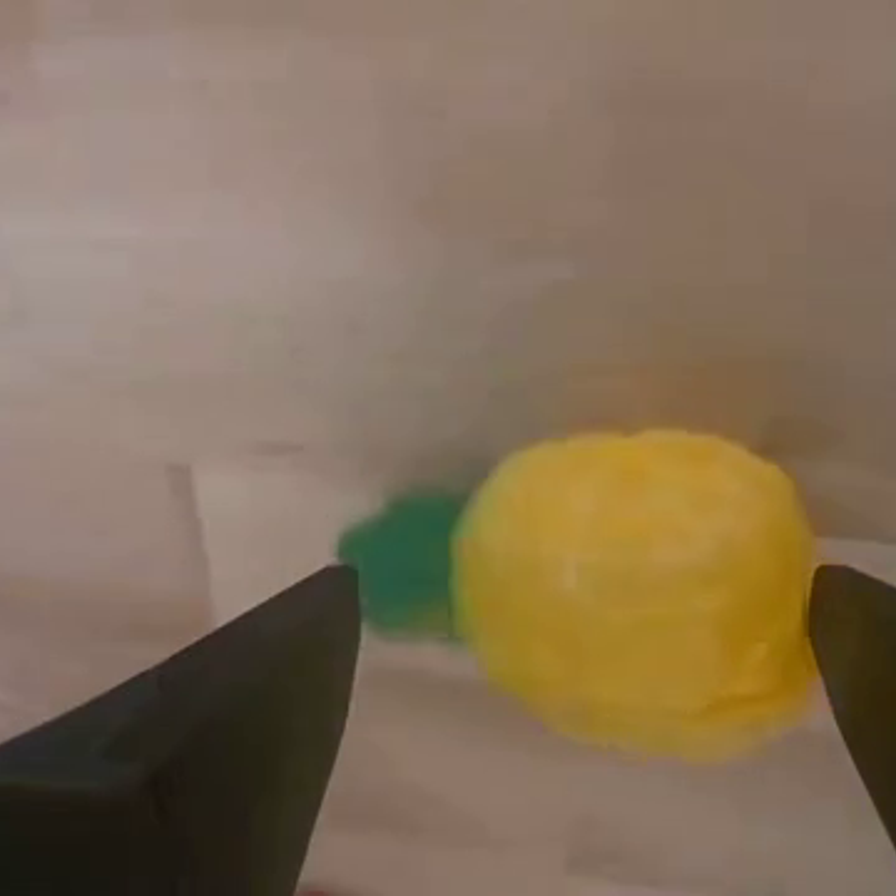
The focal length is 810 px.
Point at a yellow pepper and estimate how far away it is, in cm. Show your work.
Position in the image: (630, 591)
Opposite edges: (575, 435), (581, 736)
Span in pixels = sqrt((581 - 575)^2 + (736 - 435)^2) = 301 px
Real span ≈ 4.7 cm
Depth = focal length * real span / span in pixels = 810 * 4.7 / 301 = 12.6 cm
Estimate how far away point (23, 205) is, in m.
0.14
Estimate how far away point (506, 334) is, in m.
0.14
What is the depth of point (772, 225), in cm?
12.4
